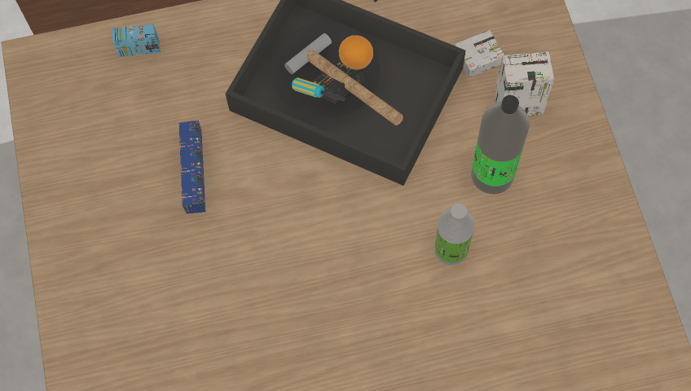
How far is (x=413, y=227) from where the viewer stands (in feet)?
7.36

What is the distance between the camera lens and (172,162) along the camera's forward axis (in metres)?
2.31

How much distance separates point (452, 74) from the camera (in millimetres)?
2292

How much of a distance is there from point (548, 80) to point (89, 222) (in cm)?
95.4

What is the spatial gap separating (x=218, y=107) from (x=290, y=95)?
15.3cm

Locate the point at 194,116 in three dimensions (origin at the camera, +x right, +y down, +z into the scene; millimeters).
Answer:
(-315, -164, 2350)

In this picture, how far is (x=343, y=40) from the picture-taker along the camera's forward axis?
2398 mm

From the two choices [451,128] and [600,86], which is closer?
[451,128]

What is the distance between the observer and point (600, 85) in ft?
11.26

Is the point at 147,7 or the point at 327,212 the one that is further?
the point at 147,7

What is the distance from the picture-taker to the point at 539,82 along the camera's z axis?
2.21 metres

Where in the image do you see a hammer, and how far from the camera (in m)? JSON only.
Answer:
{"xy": [341, 76], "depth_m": 2.304}

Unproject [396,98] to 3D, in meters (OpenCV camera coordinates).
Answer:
(0.106, -0.203, 2.355)

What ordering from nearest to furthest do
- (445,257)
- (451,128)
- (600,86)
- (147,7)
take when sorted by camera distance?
(445,257), (451,128), (147,7), (600,86)

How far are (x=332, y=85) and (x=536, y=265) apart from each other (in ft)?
1.80

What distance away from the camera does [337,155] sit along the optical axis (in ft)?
7.55

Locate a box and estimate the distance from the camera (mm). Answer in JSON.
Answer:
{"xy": [135, 40], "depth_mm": 2355}

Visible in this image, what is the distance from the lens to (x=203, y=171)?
229.3 centimetres

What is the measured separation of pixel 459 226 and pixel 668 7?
1796mm
